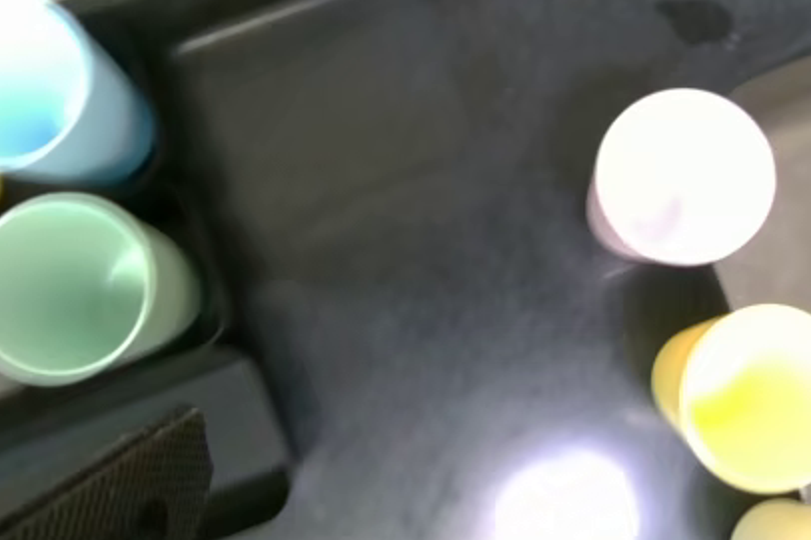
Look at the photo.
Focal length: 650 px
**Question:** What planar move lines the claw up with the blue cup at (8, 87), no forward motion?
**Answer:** 0.22 metres left; 0.02 metres up

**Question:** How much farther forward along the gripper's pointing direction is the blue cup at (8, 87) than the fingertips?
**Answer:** 0.20 metres

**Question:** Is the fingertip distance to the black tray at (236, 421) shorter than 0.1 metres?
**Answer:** No

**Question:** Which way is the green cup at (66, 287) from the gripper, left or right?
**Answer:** Left

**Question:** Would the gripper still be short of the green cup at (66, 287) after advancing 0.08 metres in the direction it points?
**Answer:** Yes

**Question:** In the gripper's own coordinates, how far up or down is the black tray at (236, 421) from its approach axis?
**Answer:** 0.15 metres down

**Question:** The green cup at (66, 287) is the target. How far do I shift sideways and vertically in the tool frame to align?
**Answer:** 0.20 metres left; 0.07 metres down

